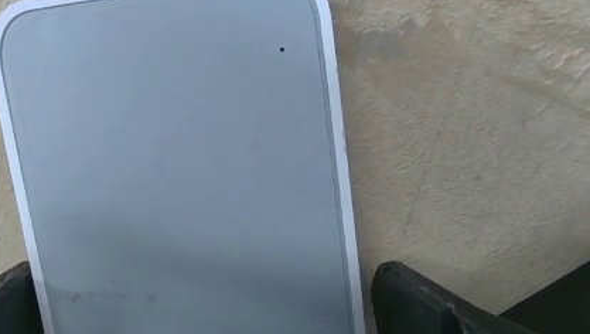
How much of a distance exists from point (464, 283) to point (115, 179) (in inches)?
3.64

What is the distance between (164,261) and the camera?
0.415ft

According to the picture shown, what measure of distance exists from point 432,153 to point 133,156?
7.4 centimetres

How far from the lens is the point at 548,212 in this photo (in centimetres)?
16.2

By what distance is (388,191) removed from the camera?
0.15m

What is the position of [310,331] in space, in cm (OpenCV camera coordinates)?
(0.3, 3.6, 13.3)

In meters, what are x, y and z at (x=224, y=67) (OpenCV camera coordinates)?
(-0.015, -0.020, 0.125)

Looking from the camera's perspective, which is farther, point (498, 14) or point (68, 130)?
point (498, 14)

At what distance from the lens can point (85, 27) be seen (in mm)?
120

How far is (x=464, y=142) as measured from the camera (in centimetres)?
15.7

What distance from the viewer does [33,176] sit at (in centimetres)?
12.1

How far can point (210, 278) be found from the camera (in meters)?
0.13

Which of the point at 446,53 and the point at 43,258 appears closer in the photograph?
the point at 43,258

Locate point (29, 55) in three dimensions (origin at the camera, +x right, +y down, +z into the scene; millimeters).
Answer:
(-53, -22, 119)

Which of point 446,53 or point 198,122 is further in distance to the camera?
point 446,53

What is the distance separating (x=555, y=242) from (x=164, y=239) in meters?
0.10

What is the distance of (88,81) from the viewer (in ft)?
0.40

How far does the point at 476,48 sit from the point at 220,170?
0.231 ft

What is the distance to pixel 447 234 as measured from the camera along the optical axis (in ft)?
0.52

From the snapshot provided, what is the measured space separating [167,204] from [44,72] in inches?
1.43

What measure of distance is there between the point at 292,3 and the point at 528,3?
0.206 feet
